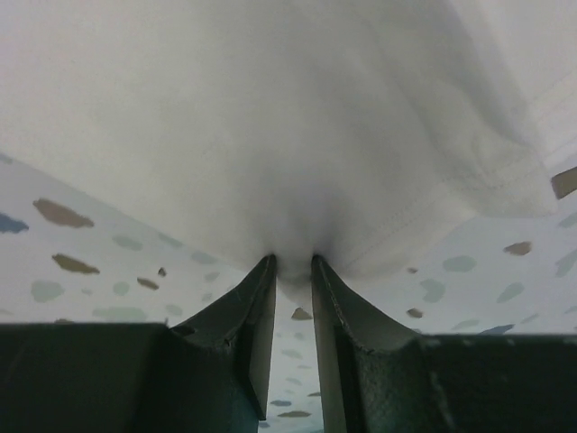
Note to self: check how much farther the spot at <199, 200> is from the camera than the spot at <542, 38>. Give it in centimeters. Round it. ~4 cm
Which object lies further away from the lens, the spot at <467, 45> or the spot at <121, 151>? the spot at <121, 151>
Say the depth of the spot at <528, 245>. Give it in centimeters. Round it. ~14 cm
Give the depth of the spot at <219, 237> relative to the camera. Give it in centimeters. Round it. ~14 cm
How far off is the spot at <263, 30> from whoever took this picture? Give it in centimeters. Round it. ~9 cm
